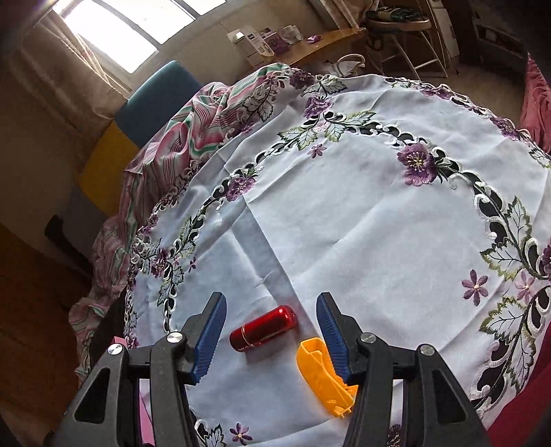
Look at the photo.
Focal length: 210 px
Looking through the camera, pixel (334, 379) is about 122mm away.
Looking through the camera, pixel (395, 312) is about 145mm away.
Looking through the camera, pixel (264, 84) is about 358mm away.
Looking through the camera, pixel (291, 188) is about 281mm away.
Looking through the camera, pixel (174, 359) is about 63mm away.
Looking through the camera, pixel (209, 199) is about 376mm away.
